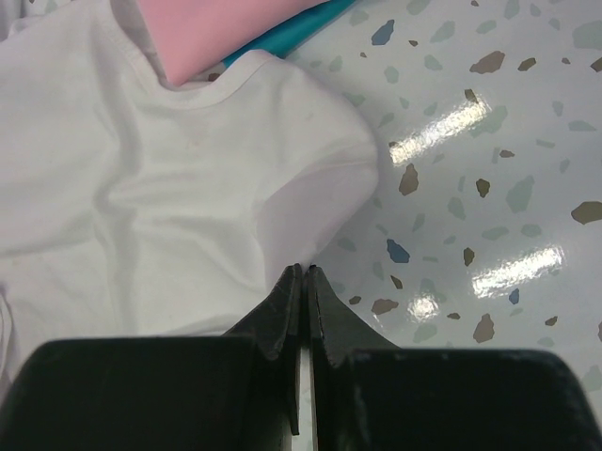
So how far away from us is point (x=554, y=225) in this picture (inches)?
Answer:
9.5 inches
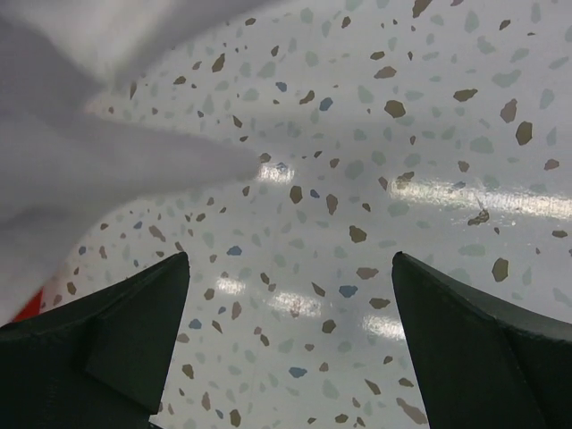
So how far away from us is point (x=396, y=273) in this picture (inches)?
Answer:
5.8 inches
